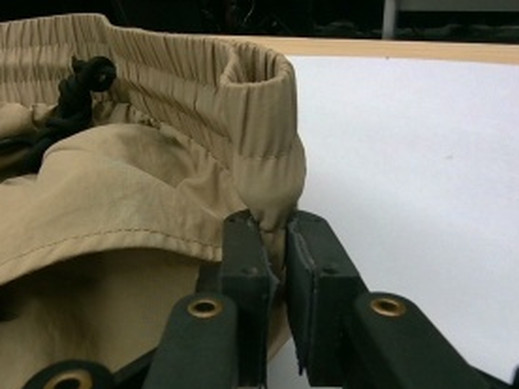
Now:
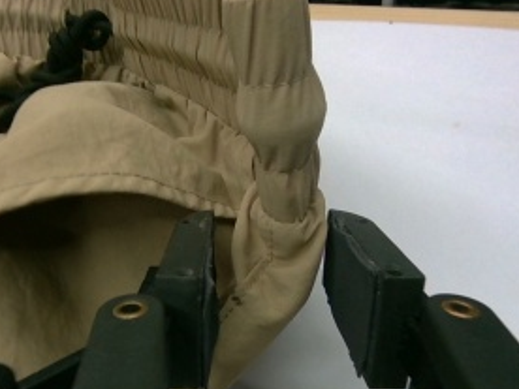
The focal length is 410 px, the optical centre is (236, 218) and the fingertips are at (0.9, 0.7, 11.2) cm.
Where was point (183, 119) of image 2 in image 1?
[188, 156]
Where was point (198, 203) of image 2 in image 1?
[201, 251]
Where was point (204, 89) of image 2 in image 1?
[203, 134]
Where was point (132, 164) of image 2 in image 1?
[142, 219]
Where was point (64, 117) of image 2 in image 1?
[82, 179]
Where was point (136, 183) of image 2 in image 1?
[145, 237]
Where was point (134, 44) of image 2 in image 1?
[137, 87]
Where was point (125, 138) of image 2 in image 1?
[135, 194]
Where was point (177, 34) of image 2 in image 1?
[176, 85]
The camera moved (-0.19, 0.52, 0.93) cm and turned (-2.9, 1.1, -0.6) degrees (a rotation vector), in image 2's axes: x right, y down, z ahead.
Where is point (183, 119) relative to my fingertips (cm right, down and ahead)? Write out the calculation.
In image 1: (188, 156)
Lens distortion: small
With the camera's turn undone = (188, 156) rotated by (2.9, -1.1, 0.6) degrees = (180, 134)
Parallax in y = 134 - 119 = 15 px
Pixels from centre = 134 - 218 = -84 px
Depth = (focal length · move down - pixels from centre · move ahead) / parallax = (410 · 0.52 - (-84) · 0.93) / 15 = (213.2 - (-78.12)) / 15 = 291.32 / 15 = 19.4 cm
Right of the camera = (x - centre x) · depth / focal length = (183 - 236) · 19.4 / 410 = -2.5 cm
Down from the camera = (y - centre y) · depth / focal length = (119 - 218) · 19.4 / 410 = -4.7 cm
From the fingertips = (right, down, depth) - fingertips = (-2.5, -4.7, 19.4) - (0.9, 0.7, 11.2) = (-3.4, -5.4, 8.2) cm
Between the fingers? no
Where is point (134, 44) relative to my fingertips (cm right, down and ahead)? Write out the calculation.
In image 1: (137, 87)
Lens distortion: small
With the camera's turn undone = (137, 87) rotated by (2.9, -1.1, 0.6) degrees = (128, 62)
Parallax in y = 62 - 44 = 18 px
Pixels from centre = 62 - 218 = -156 px
Depth = (focal length · move down - pixels from centre · move ahead) / parallax = (410 · 0.52 - (-156) · 0.93) / 18 = (213.2 - (-145.08)) / 18 = 358.28 / 18 = 19.9 cm
Right of the camera = (x - centre x) · depth / focal length = (134 - 236) · 19.9 / 410 = -5.0 cm
Down from the camera = (y - centre y) · depth / focal length = (44 - 218) · 19.9 / 410 = -8.4 cm
From the fingertips = (right, down, depth) - fingertips = (-5.0, -8.4, 19.9) - (0.9, 0.7, 11.2) = (-5.9, -9.1, 8.7) cm
Between the fingers? no
